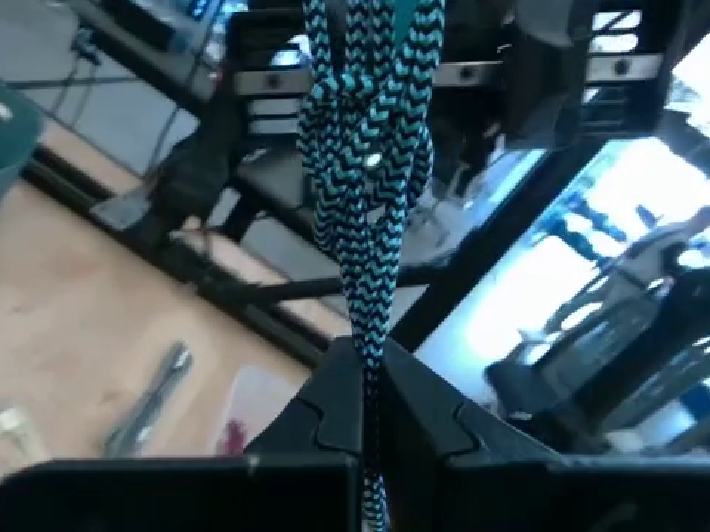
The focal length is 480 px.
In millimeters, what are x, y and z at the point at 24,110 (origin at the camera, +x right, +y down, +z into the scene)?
(-396, -187, 542)

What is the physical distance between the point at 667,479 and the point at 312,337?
0.703 meters

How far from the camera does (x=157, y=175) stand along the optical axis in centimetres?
62.1

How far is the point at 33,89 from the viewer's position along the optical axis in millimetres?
2546

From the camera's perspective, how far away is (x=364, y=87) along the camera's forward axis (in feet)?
0.297

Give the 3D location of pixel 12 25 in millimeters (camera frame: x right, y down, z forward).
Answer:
(-2282, -1606, 3007)

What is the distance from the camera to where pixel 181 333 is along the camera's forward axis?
0.580 m

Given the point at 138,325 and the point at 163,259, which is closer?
the point at 138,325

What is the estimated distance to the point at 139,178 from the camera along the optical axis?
2.605ft

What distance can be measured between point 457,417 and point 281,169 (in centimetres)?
103.1

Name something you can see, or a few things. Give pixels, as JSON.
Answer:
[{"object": "teal braided USB cable", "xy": [363, 178]}]

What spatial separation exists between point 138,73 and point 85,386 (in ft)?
2.292

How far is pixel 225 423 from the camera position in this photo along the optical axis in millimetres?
517

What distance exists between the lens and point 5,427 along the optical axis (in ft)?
1.209

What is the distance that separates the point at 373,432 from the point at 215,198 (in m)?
0.569

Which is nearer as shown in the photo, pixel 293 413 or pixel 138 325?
pixel 293 413

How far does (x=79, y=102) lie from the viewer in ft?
8.946

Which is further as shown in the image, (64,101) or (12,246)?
(64,101)
